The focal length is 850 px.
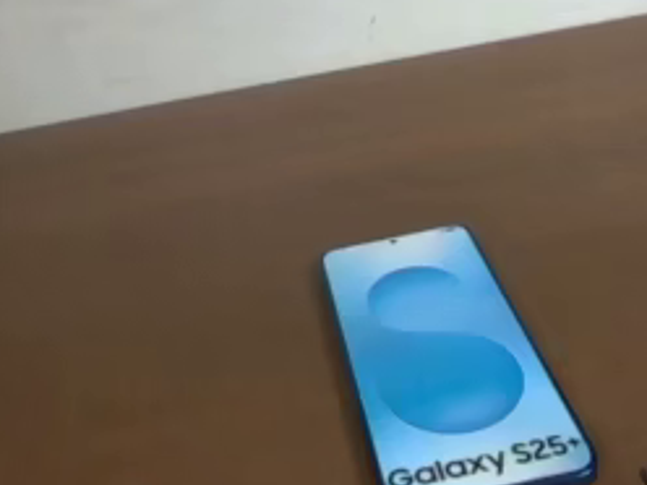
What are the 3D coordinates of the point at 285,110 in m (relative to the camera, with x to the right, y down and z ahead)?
(-0.027, -0.092, 0.582)

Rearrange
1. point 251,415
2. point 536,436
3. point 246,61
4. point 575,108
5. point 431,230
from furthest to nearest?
point 246,61
point 575,108
point 431,230
point 251,415
point 536,436

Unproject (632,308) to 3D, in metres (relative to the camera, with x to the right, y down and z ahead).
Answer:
(0.132, 0.028, 0.373)

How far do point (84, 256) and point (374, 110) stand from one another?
21.6 centimetres

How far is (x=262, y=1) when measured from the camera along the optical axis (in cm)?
59.5

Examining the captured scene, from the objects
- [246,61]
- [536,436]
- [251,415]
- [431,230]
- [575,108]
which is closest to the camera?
[536,436]

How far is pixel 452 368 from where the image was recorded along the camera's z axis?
0.349m

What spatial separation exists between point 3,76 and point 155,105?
0.111 meters

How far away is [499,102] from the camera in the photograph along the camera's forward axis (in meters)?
0.553

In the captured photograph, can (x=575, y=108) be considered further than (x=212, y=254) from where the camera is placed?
Yes

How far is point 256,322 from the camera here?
1.304 ft

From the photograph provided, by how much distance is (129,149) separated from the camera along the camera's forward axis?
0.564m

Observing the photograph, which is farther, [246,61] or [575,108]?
[246,61]

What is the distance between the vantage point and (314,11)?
1.982 feet

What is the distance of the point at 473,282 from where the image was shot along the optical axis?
1.281 feet

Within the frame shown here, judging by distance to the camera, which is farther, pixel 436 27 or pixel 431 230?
pixel 436 27

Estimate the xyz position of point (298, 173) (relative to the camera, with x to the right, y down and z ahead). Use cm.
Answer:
(-1.6, -4.2, 50.8)

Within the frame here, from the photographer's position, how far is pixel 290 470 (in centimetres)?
32.3

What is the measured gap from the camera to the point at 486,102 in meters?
0.555

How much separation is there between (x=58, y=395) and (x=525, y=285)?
0.706 ft

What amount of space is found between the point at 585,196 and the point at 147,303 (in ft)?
0.764

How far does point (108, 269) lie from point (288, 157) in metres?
0.137

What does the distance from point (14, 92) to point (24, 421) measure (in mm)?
321
